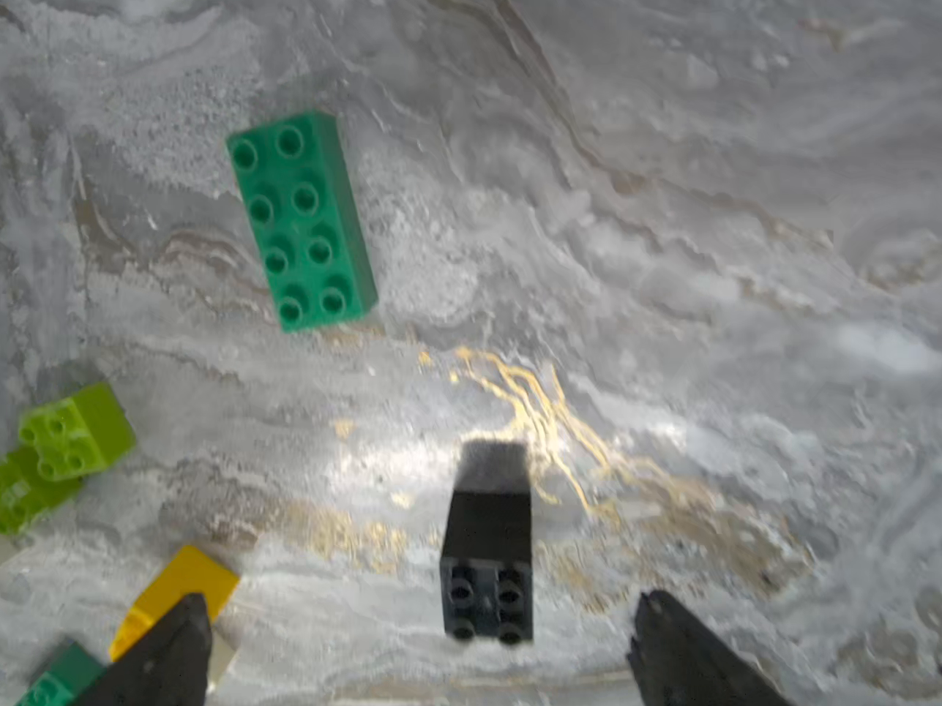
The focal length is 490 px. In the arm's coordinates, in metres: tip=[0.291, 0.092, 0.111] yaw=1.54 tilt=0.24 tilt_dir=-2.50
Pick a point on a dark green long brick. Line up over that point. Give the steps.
Dark green long brick: pixel (288, 161)
Spot straight below the gripper: (474, 408)
Error right in the image ≈ -0.060 m
Error up in the image ≈ 0.083 m
Image right, in the arm's axes = (cos(yaw), sin(yaw)) = (cos(1.54), sin(1.54)) = (0.031, 1.000)
Image up, in the arm's axes = (-sin(yaw), cos(yaw)) = (-1.000, 0.031)
Move = error right · image right + error up · image up = -0.060 · (0.031, 1.000) + 0.083 · (-1.000, 0.031) = (-0.085, -0.057) m
New position = tip + move = (0.291, 0.092) + (-0.085, -0.057) = (0.206, 0.035) m
Distance to move = √((-0.085)² + (-0.057)²) = 0.102 m
Lined up already (within 0.02 m)? 0.102 ≥ 0.02, so no
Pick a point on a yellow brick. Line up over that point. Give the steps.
Yellow brick: pixel (191, 573)
Spot straight below the gripper: (474, 408)
Error right in the image ≈ -0.127 m
Error up in the image ≈ -0.085 m
Image right, in the arm's axes = (cos(yaw), sin(yaw)) = (cos(1.54), sin(1.54)) = (0.031, 1.000)
Image up, in the arm's axes = (-sin(yaw), cos(yaw)) = (-1.000, 0.031)
Move = error right · image right + error up · image up = -0.127 · (0.031, 1.000) + (-0.085) · (-1.000, 0.031) = (0.081, -0.130) m
New position = tip + move = (0.291, 0.092) + (0.081, -0.130) = (0.372, -0.038) m
Distance to move = √(0.081² + (-0.130)²) = 0.153 m
Lined up already (within 0.02 m)? 0.153 ≥ 0.02, so no
